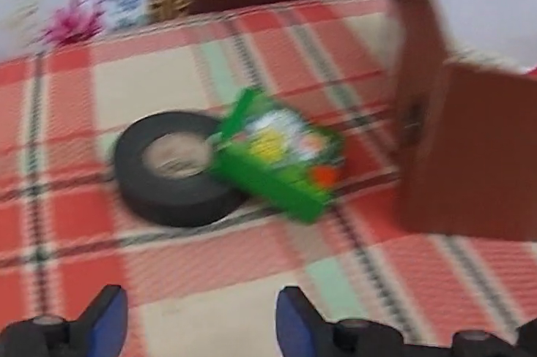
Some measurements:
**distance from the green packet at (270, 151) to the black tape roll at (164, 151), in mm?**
Approximately 60 millimetres.

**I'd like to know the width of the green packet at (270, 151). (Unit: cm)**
Approximately 6.5 centimetres.

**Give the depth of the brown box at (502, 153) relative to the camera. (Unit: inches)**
Approximately 8.4 inches.

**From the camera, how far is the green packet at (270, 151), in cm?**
Approximately 27.0 centimetres.

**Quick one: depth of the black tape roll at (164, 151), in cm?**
Approximately 29.6 centimetres.

